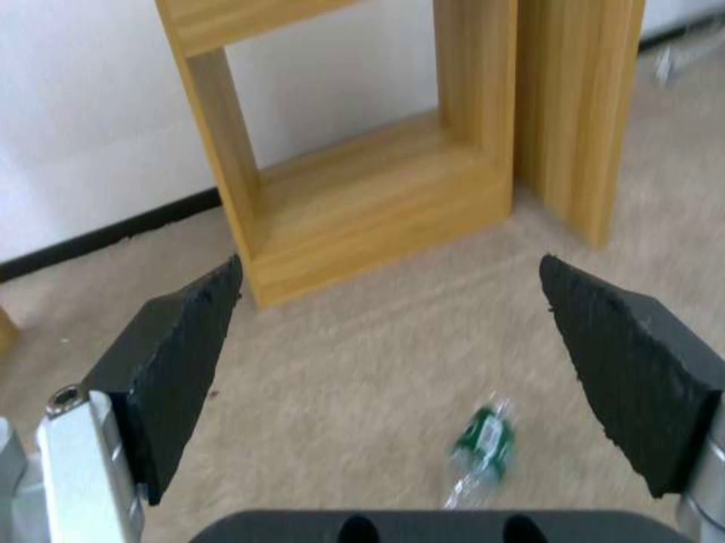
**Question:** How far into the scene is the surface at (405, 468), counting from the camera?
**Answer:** The surface at (405, 468) sits about 0.477 m away.

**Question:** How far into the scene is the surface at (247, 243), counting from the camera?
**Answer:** The surface at (247, 243) sits about 0.711 m away.

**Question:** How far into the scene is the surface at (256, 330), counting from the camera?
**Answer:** The surface at (256, 330) sits about 0.730 m away.

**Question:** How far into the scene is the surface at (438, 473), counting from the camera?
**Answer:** The surface at (438, 473) sits about 0.463 m away.

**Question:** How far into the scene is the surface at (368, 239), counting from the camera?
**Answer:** The surface at (368, 239) sits about 0.747 m away.

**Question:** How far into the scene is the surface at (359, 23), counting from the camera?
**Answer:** The surface at (359, 23) sits about 1.029 m away.

